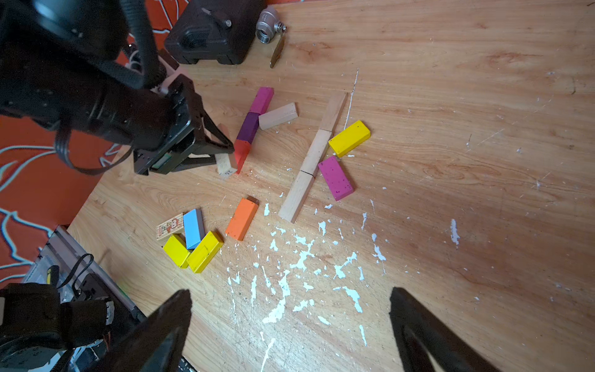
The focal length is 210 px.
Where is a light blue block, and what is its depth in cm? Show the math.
Pixel: (193, 228)
Edges: (192, 209), (196, 246)
Size in the image = sqrt((196 - 192)**2 + (246 - 209)**2) = 37 px
True size ~ 6.3 cm
Distance = focal length * true size / size in the image = 210 * 6.3 / 37 = 35.8 cm
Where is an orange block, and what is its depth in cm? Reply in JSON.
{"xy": [241, 218], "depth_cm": 34.0}
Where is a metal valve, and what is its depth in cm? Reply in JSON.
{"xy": [268, 28], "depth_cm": 47.9}
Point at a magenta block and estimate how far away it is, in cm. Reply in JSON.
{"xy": [336, 178], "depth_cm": 31.0}
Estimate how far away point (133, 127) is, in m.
0.20
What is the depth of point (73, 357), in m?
0.35
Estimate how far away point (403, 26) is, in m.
0.39
